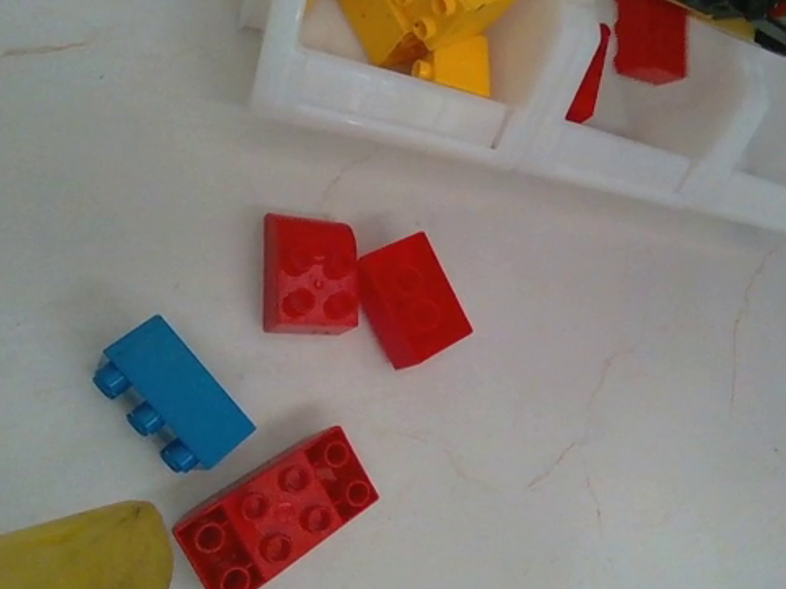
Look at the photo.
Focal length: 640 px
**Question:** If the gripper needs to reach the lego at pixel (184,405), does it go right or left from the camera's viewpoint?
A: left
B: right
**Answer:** A

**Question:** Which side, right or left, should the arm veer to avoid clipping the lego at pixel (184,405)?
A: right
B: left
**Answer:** A

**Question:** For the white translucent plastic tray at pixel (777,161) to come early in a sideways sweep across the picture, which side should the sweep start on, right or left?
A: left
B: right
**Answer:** B

